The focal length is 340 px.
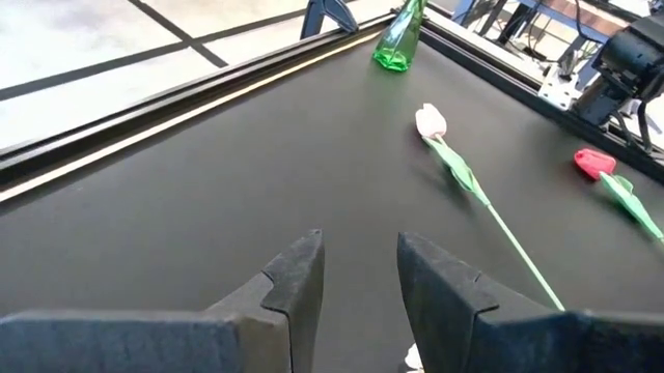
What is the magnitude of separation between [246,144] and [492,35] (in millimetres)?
2705

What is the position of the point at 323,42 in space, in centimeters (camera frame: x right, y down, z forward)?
(-1.6, -20.6, 47.2)

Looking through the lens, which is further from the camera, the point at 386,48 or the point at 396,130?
the point at 386,48

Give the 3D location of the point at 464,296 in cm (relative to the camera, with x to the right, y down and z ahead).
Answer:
(2.5, 2.1, 6.4)

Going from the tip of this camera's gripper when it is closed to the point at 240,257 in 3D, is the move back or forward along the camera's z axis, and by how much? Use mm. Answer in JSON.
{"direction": "forward", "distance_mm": 146}

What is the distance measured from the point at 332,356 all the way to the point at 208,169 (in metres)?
0.19

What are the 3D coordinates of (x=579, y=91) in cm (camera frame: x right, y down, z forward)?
(42.8, -17.1, 58.1)

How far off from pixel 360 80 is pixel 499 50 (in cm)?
36.5

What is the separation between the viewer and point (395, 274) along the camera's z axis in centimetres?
28.0

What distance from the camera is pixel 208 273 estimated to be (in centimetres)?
24.1

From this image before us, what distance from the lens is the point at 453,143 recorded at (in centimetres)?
42.2

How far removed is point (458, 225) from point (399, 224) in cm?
6.4

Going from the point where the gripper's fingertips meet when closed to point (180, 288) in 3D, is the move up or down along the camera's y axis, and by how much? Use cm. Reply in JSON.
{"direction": "down", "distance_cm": 4.9}

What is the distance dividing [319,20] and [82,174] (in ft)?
1.37

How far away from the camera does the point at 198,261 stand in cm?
24.5

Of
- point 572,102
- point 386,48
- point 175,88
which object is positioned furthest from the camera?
point 572,102

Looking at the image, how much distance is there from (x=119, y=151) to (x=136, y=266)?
0.11m

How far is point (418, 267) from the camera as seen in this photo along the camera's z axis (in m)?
0.09

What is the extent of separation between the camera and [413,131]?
0.42 m

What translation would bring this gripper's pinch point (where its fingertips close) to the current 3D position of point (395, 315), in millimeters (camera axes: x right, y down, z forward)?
(37, 78, 147)

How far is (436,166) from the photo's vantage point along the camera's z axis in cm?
38.4

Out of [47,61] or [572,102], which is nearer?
[572,102]

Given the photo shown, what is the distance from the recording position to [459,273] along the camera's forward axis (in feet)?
0.24

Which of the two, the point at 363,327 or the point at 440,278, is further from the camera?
the point at 363,327

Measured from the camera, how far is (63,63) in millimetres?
1560

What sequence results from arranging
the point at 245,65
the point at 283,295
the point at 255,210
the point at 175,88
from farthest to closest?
the point at 245,65, the point at 175,88, the point at 255,210, the point at 283,295

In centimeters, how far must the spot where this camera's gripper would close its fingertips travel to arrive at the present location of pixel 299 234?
17.7
